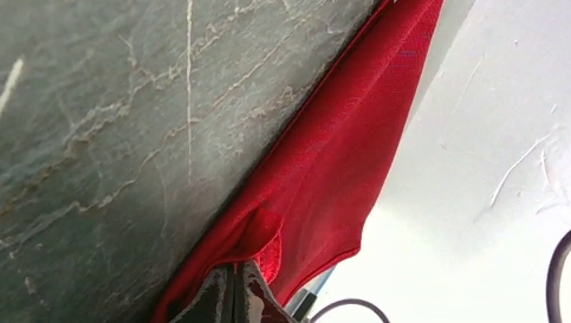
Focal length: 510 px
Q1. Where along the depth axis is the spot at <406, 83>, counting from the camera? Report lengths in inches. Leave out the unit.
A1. 8.2

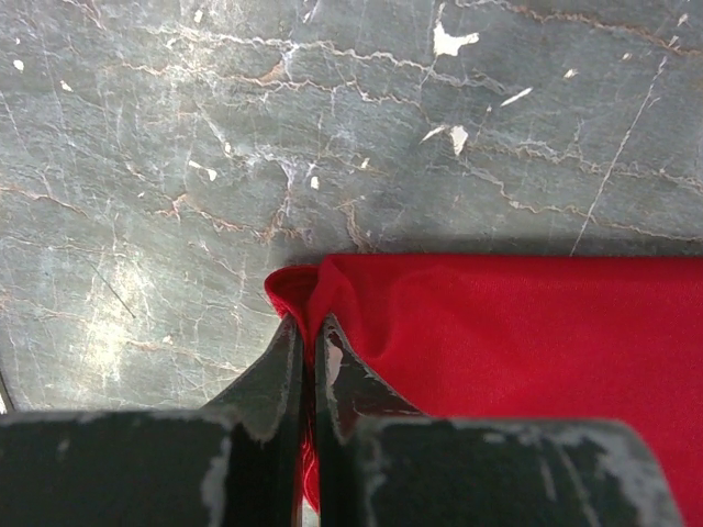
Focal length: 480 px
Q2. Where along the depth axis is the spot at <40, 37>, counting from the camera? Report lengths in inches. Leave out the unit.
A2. 4.8

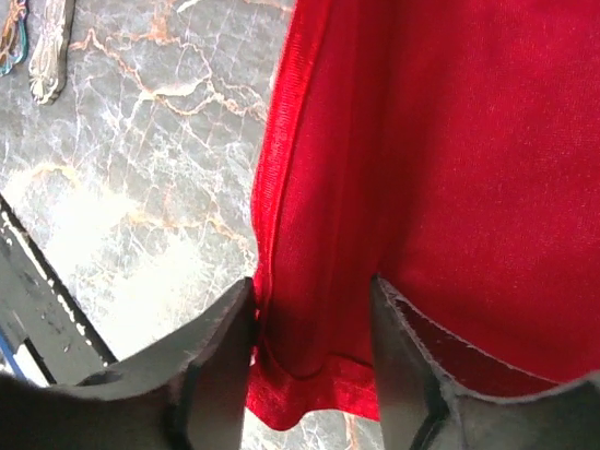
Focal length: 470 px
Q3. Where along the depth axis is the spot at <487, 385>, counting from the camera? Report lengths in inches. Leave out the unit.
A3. 2.7

